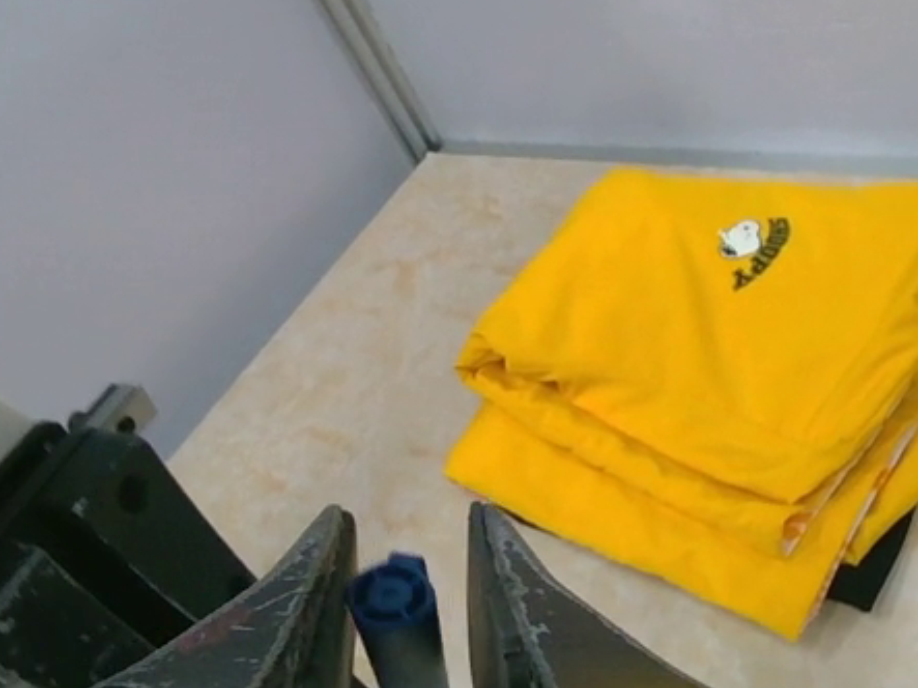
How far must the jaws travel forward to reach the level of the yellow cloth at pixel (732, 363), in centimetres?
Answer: That'd be 26.3 centimetres.
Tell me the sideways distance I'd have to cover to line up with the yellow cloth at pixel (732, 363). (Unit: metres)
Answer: Close to 0.172 metres to the right.
